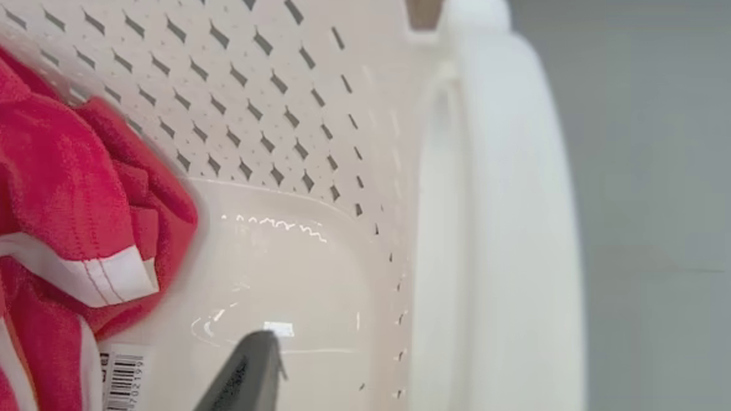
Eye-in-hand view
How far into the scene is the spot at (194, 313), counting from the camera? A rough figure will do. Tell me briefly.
Its depth is about 0.20 m.
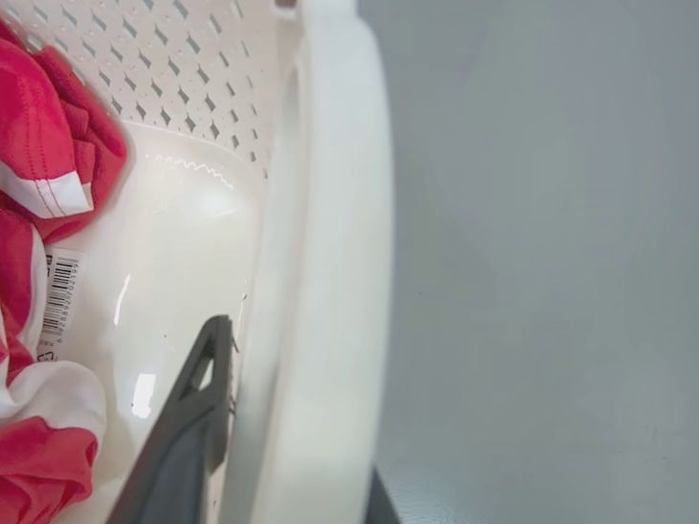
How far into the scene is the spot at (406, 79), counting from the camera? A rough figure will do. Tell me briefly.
Its depth is about 0.23 m.
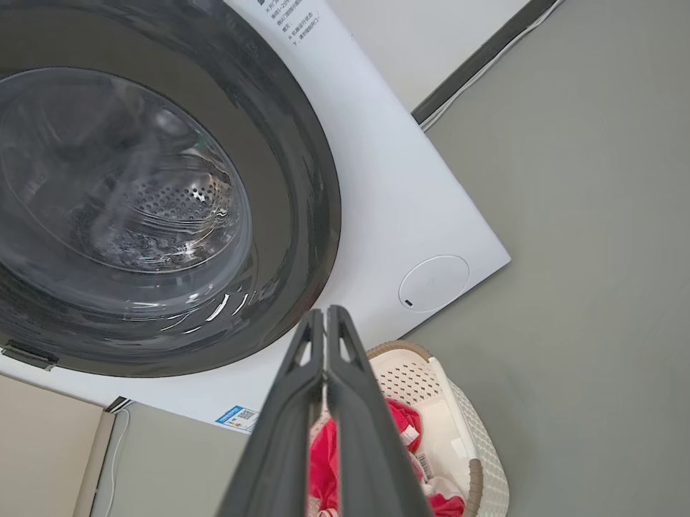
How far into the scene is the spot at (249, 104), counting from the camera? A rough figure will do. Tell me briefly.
Its depth is about 0.35 m.
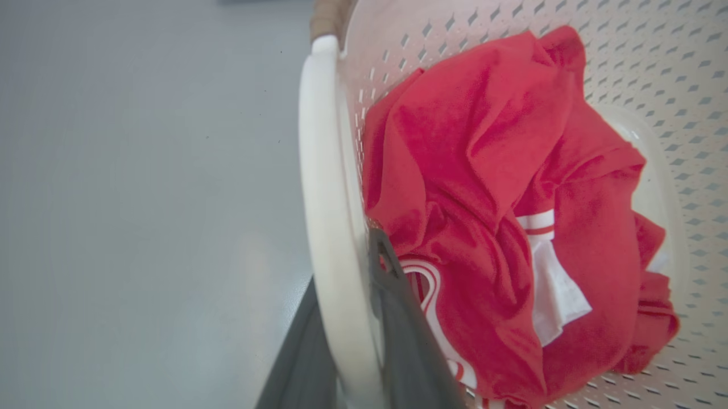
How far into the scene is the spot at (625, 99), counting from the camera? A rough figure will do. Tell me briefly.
Its depth is about 0.21 m.
